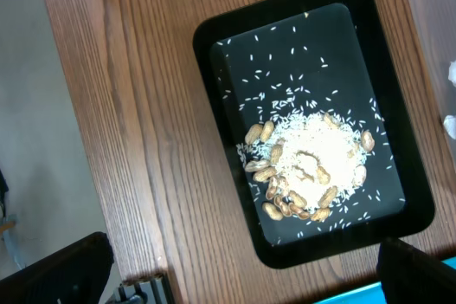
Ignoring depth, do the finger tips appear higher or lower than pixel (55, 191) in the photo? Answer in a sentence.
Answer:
The finger tips are lower in the photo.
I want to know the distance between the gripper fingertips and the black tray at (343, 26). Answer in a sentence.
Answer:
The separation between the fingertips and the black tray measures 30.2 centimetres.
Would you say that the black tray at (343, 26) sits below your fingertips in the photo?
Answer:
No.
